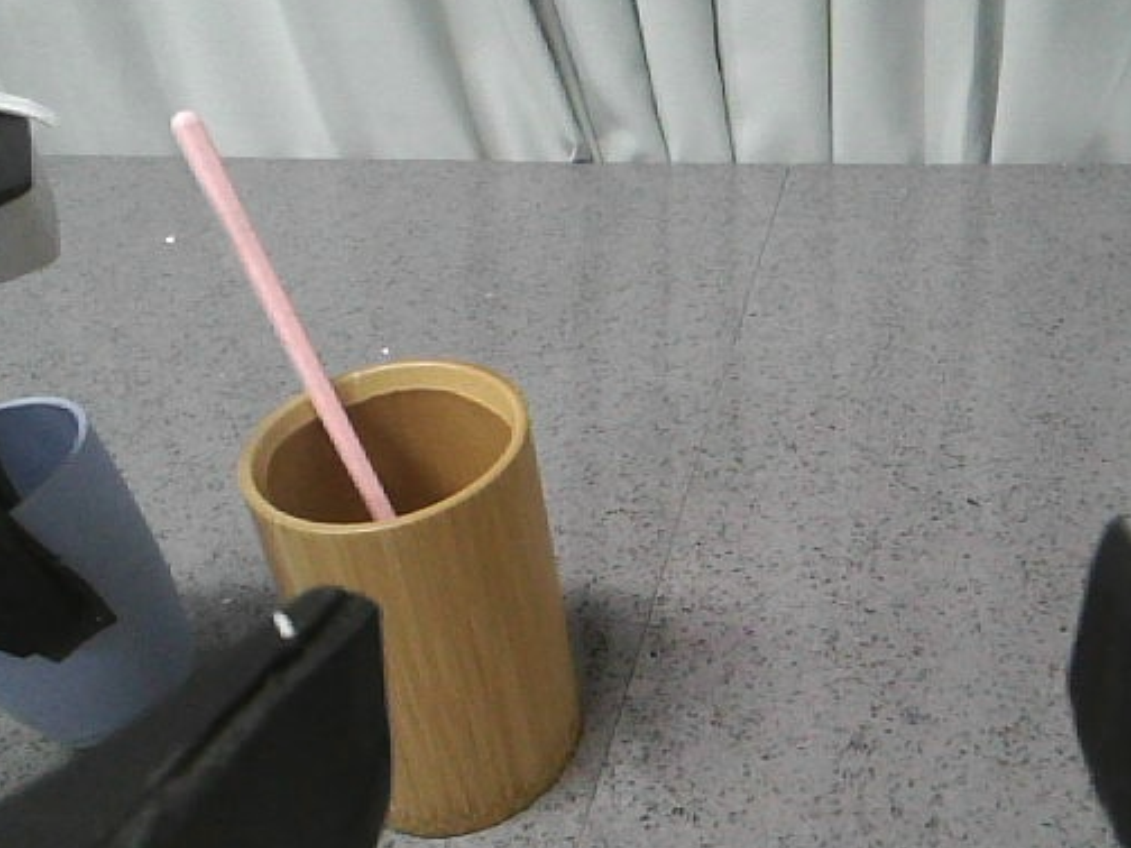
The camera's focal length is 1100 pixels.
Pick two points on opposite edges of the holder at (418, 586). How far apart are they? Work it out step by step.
Physical size ≈ 14.9 cm
Opposite edges: (355, 373), (519, 810)
Size in the image = √((519 − 355)² + (810 − 373)²) = 467 px
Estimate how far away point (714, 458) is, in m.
0.509
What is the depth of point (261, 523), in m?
0.299
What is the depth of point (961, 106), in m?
0.750
